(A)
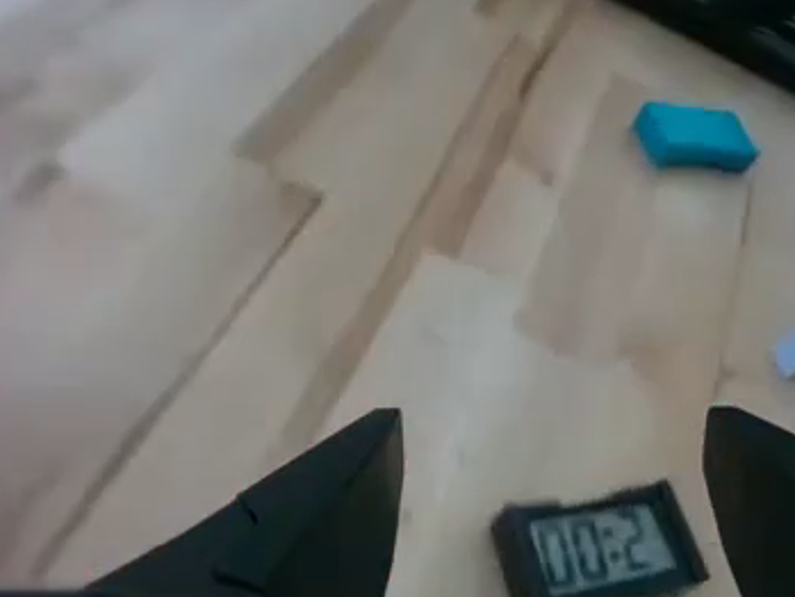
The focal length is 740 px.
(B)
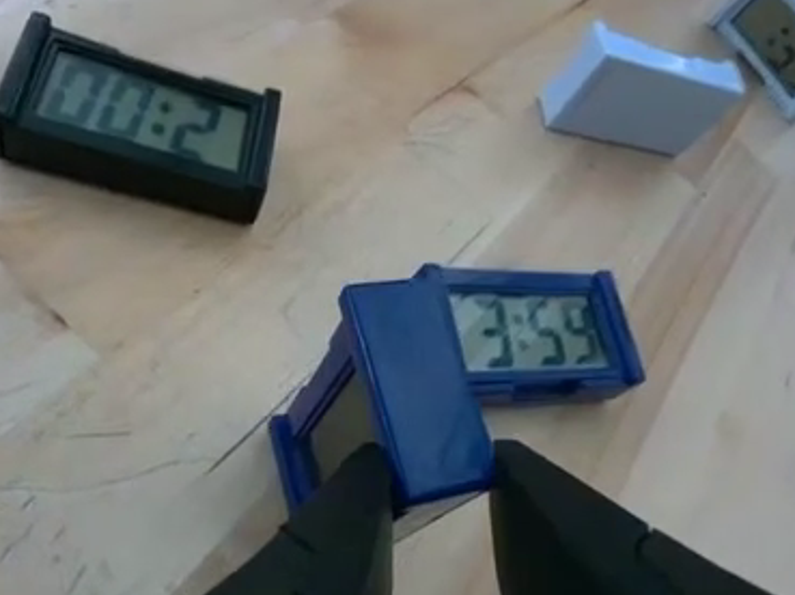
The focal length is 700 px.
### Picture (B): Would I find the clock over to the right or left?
left

